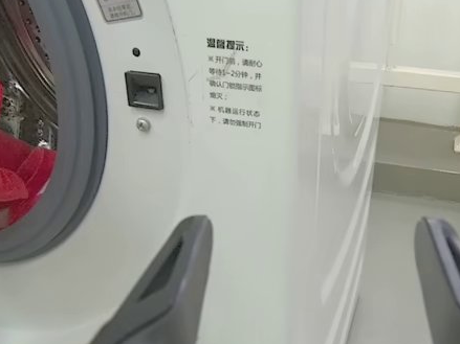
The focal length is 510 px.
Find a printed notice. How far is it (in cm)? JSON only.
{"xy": [235, 68], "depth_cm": 26.5}
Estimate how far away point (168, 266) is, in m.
0.094
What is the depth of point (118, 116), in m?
0.321
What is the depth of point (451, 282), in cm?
8.8
